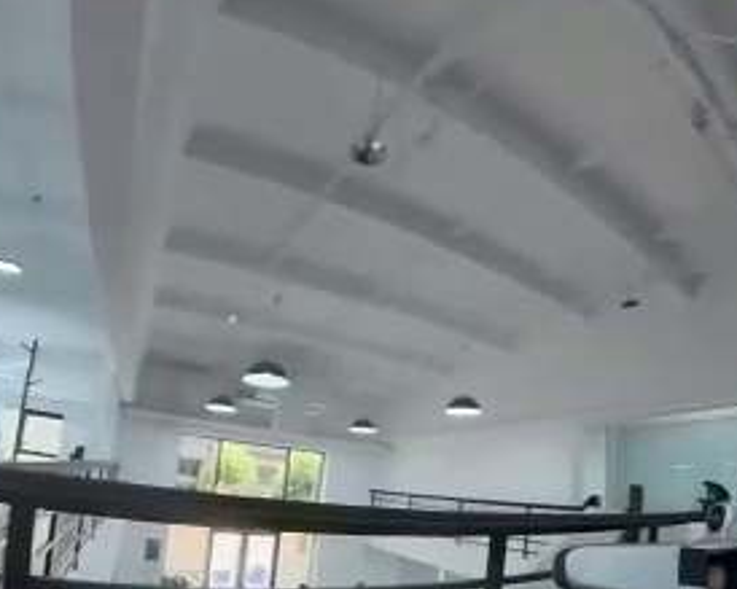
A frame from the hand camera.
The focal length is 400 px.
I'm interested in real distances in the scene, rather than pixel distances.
The distance of pixel 229,547 from pixel 472,410 is about 18 ft.
Pixel 472,410 has a depth from the camera of 19 ft.
The real-world distance between pixel 146,375 and pixel 224,114 is approximately 17 ft.
In camera coordinates, pixel 566,334 has a depth of 21 ft.
Taking depth into account, pixel 337,326 and pixel 297,151 are 12 ft apart.
